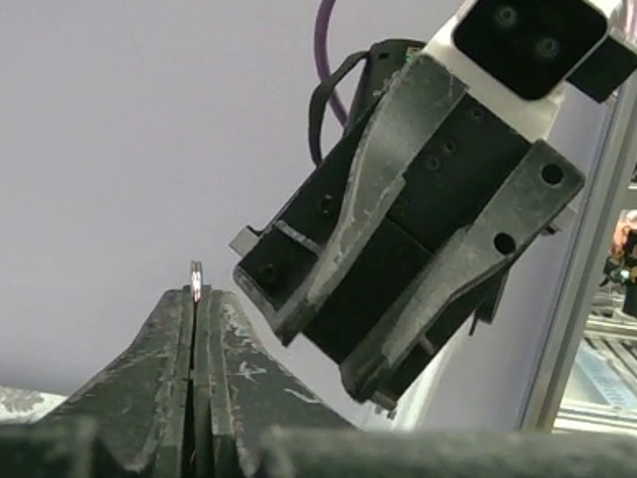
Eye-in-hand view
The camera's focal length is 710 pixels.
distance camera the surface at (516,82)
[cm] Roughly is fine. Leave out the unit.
26
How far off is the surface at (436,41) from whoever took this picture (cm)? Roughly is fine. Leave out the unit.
27
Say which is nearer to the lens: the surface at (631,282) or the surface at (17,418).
surface at (17,418)
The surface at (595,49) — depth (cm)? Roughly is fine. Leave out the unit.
25
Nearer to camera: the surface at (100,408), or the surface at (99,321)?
surface at (100,408)
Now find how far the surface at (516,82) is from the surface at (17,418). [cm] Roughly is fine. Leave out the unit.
68
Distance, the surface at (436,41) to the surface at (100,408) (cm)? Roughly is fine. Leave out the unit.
22
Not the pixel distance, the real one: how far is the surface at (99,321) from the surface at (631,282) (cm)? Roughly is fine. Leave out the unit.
92
